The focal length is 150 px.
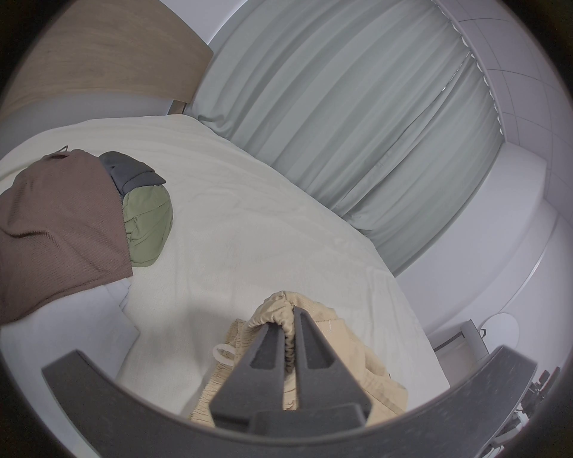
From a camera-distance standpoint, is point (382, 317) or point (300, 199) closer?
point (382, 317)

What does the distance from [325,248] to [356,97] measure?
3.473 feet

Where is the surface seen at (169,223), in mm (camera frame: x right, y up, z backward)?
(-200, 10, -227)

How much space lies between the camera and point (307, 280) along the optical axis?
375 mm

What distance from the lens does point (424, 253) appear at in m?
1.51

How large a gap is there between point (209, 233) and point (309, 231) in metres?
0.41

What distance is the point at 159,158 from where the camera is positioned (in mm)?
332

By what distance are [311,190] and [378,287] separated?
851 millimetres

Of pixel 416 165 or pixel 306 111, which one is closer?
pixel 306 111

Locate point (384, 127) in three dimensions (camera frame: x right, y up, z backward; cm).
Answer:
(74.1, 77.1, -91.1)

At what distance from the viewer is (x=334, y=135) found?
0.97 m

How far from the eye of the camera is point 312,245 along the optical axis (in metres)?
0.54

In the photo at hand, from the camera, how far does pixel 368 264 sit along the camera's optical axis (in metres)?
0.81

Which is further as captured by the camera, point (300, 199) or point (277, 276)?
point (300, 199)

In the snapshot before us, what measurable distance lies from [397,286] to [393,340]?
757 millimetres

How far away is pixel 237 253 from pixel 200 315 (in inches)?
5.54

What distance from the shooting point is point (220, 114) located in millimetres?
832

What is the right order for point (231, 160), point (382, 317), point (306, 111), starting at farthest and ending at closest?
point (306, 111) > point (231, 160) > point (382, 317)

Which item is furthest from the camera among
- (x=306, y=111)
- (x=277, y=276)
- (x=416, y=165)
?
(x=416, y=165)

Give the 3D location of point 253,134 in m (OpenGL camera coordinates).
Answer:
(-0.230, 0.670, -0.969)

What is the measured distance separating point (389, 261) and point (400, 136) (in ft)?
4.51

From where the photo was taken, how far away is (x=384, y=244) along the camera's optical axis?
152.4 centimetres

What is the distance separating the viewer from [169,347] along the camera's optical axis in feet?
0.40
